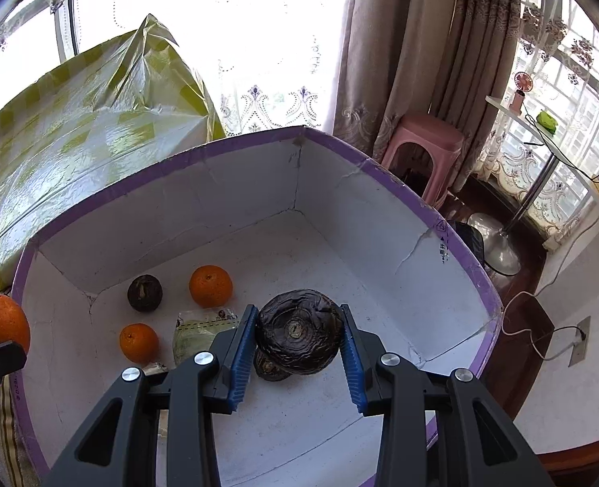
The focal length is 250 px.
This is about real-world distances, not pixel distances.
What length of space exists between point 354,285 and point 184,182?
194 millimetres

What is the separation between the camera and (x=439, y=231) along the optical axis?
159 mm

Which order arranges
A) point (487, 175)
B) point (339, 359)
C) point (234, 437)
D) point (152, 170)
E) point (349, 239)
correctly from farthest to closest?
point (487, 175), point (349, 239), point (339, 359), point (152, 170), point (234, 437)

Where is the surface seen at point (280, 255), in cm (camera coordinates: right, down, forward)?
(-2.1, 1.3, 26.6)

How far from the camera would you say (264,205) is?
281mm

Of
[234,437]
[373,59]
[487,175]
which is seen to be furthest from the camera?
[487,175]

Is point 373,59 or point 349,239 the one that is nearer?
point 349,239

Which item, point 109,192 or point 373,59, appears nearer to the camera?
point 109,192

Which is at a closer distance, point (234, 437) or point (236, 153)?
point (234, 437)

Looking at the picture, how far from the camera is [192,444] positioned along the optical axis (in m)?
0.040

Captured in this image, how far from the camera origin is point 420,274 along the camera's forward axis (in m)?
0.184

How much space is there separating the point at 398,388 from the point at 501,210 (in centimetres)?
165.7

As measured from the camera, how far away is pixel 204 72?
0.654 meters

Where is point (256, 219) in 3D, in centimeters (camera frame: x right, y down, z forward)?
(-5.1, -2.9, 29.0)

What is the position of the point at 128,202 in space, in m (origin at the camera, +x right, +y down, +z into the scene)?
(-0.150, -0.037, 0.178)

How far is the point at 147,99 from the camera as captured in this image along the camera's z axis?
261 millimetres

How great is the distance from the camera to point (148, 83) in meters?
0.245

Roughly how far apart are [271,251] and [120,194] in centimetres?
16.6

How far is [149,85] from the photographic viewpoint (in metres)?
0.244

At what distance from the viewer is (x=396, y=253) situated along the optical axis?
20.2 centimetres

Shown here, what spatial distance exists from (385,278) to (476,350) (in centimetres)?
11.6

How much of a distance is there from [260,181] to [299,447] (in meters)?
0.255

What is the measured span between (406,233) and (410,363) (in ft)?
0.439
